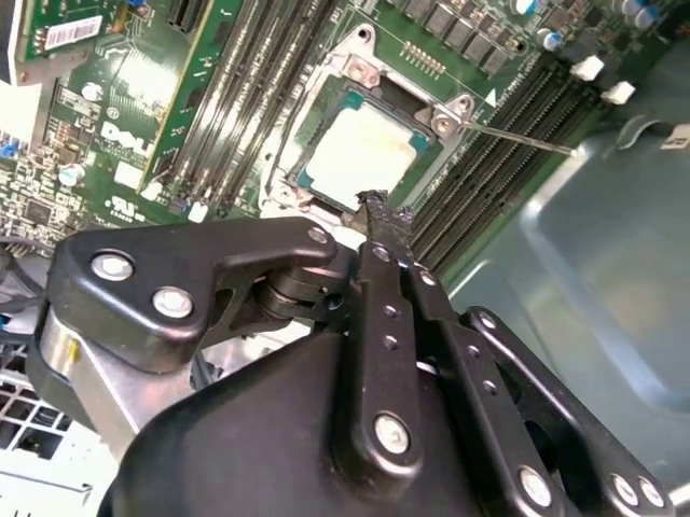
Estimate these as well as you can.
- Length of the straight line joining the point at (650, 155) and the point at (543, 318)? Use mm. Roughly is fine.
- 82 mm
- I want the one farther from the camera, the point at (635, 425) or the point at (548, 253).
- the point at (548, 253)
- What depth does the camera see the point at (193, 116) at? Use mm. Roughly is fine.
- 194 mm
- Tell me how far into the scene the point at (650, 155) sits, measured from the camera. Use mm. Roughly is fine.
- 179 mm
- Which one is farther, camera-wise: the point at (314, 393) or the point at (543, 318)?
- the point at (543, 318)
